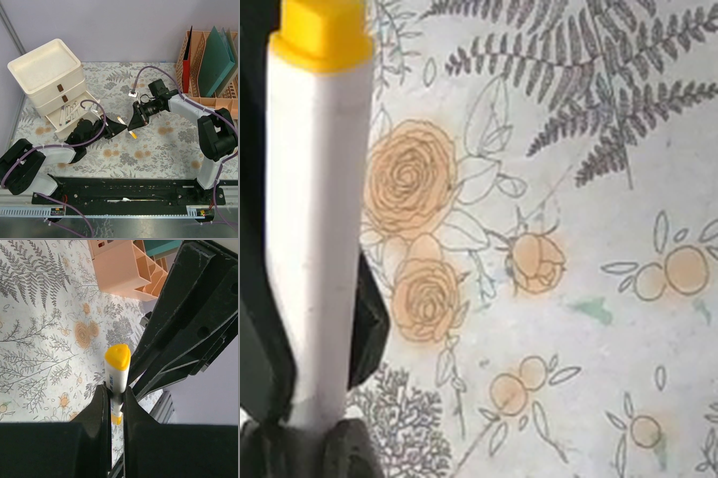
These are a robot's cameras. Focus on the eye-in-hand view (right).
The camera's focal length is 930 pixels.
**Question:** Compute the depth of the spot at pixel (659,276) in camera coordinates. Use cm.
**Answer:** 25.5 centimeters.

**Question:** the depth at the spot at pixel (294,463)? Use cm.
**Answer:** 11.5 centimeters.

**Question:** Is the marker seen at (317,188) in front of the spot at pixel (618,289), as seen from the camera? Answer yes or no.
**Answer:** Yes.

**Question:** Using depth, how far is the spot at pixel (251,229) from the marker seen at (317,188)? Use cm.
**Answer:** 1.5 centimeters.

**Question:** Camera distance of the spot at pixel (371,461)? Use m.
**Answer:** 0.118 meters.

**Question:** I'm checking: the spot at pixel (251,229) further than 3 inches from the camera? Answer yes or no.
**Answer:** Yes.

